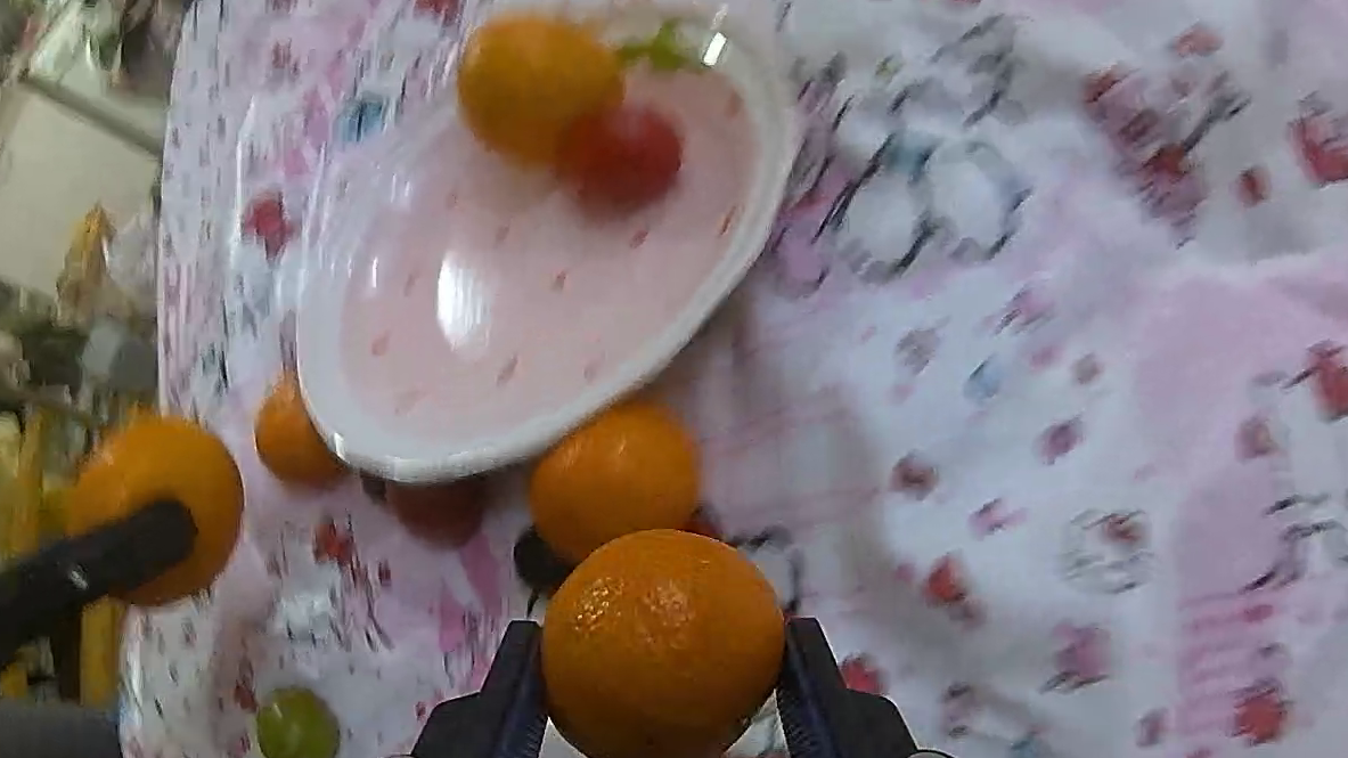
**Question:** Quick one: depth of the pink plate? Reply in plain English.
**Answer:** Approximately 24.5 cm.

**Question:** Could you tell me the width of the orange at 663,632? Reply in plain English.
**Answer:** Somewhere near 3.6 cm.

**Question:** Give the depth of the cloth at 1132,385 relative to the camera. Reply in plain English.
**Answer:** It's 13.4 cm away.

